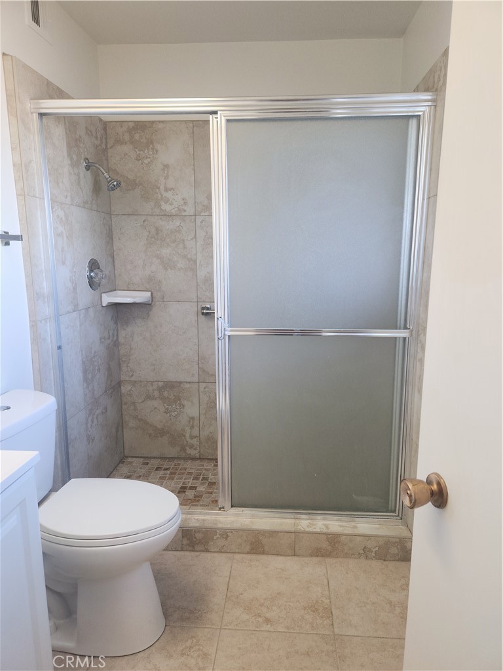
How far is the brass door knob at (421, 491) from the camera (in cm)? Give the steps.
Edge pixels: (400, 491), (448, 492)
True size ≈ 8.5 cm
Size in the image = √((448 − 400)² + (492 − 491)²) = 48 px
Focal length ≈ 450 px
Distance from the camera = focal length × true size / size in the image = 450 × 8.5 / 48 = 79.7 cm
